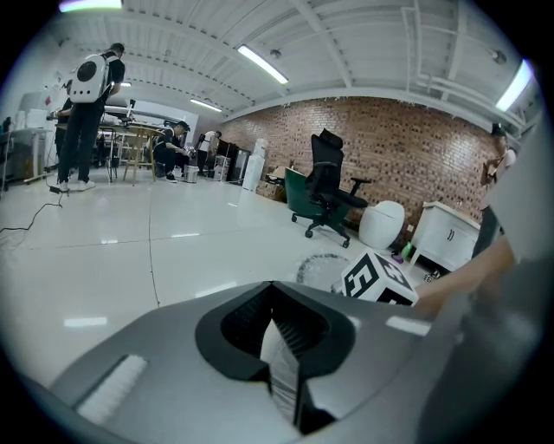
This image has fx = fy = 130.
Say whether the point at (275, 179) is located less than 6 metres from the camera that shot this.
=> Yes.
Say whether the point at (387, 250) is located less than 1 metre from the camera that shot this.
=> No.
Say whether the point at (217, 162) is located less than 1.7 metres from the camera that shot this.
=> No.
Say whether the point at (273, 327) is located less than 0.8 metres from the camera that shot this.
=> Yes.
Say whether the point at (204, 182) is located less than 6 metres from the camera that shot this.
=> Yes.
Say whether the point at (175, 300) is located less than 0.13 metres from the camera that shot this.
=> No.
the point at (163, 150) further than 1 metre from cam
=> Yes.
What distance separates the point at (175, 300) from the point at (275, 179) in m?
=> 2.48
